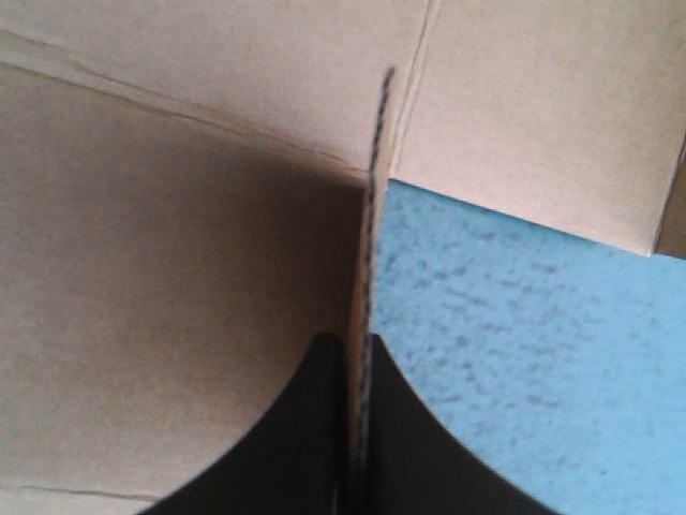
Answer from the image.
Out of the spot at pixel column 441, row 474 and the spot at pixel column 202, row 454, closest to the camera is the spot at pixel column 441, row 474.
Measured in 3D, the distance from the spot at pixel column 330, row 423 to the spot at pixel column 441, row 474 is 21 mm.
Comparing the spot at pixel column 184, row 280 with the spot at pixel column 330, row 423, the object at greater depth is the spot at pixel column 184, row 280.
Of the spot at pixel column 124, row 335 and the spot at pixel column 297, row 451, the one sitting further away is the spot at pixel column 124, row 335.
The distance between the lens and the spot at pixel column 58, row 277 is 145 mm.
